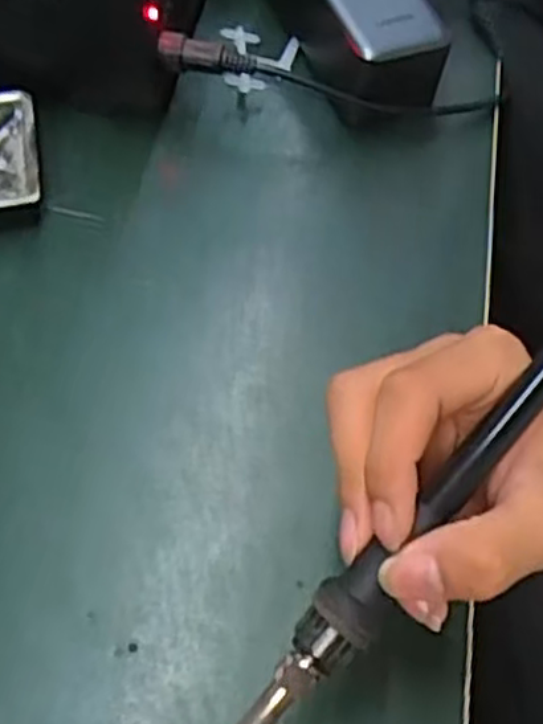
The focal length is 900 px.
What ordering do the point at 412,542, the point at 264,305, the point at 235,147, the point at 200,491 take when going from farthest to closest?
1. the point at 235,147
2. the point at 264,305
3. the point at 200,491
4. the point at 412,542

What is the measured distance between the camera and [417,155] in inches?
17.39

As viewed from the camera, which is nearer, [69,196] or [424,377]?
[424,377]

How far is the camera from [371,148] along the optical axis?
44.3cm

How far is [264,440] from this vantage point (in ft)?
1.211

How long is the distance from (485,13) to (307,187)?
0.158 meters

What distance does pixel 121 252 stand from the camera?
40.9 centimetres

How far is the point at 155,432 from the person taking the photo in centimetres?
36.9

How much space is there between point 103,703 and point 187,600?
4.1 cm

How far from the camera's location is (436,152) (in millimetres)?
443

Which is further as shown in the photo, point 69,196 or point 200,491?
point 69,196

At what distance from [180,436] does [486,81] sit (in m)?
0.274

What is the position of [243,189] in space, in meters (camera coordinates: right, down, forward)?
(-0.013, -0.083, 0.428)

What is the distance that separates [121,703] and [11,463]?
3.81 inches

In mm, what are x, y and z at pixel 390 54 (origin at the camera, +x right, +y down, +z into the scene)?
(56, -146, 410)

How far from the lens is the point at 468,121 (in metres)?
0.446

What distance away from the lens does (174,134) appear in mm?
443

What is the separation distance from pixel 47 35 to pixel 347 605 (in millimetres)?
293

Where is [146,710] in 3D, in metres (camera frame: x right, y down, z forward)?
(-0.040, 0.114, 0.323)

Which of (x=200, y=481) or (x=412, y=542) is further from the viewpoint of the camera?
(x=200, y=481)

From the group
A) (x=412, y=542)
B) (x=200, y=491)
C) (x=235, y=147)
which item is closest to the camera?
(x=412, y=542)

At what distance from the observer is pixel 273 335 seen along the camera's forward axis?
39.3 centimetres

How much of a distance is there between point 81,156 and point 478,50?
0.227m
